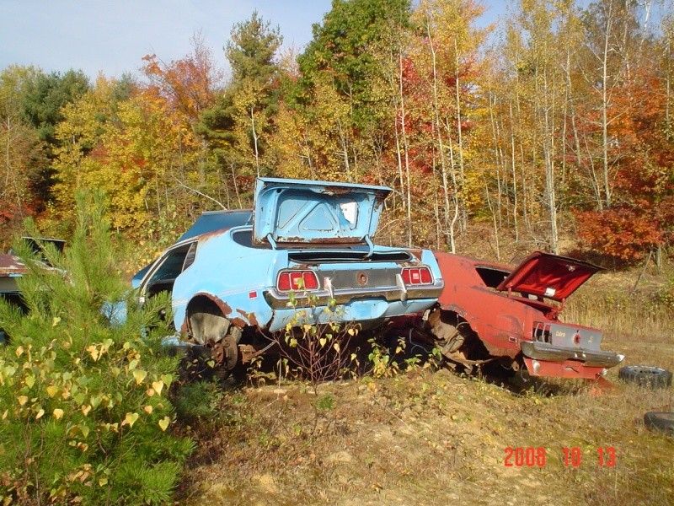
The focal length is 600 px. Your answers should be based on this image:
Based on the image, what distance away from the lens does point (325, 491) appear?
418 cm

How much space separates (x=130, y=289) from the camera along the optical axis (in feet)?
12.5

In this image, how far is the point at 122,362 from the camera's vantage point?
3.52 meters

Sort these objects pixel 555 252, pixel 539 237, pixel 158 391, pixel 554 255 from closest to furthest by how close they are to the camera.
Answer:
pixel 158 391, pixel 554 255, pixel 555 252, pixel 539 237

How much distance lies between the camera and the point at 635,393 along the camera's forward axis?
7.05m

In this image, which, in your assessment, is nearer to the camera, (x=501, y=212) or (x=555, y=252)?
(x=555, y=252)

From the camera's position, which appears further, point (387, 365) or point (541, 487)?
point (387, 365)

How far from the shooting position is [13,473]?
3.22m

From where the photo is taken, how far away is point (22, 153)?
109 feet

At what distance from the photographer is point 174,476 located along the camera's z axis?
346 cm

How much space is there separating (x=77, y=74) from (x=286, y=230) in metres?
40.3

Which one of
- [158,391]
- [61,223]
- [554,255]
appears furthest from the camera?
[61,223]

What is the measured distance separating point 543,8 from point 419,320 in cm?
1707

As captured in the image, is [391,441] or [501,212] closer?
[391,441]

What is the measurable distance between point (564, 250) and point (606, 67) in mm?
7106

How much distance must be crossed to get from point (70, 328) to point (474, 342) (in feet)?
15.8

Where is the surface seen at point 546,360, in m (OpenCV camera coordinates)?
(2.14, 1.10, 6.16)

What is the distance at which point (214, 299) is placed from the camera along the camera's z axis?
19.2ft

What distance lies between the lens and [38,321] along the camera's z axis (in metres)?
3.54

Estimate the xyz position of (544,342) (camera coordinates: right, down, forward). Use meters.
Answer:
(2.16, 0.93, 6.28)

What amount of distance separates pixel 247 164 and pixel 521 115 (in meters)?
12.9

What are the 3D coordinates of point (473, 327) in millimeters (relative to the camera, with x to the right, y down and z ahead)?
(1490, 811, 6559)

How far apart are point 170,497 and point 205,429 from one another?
1252 millimetres
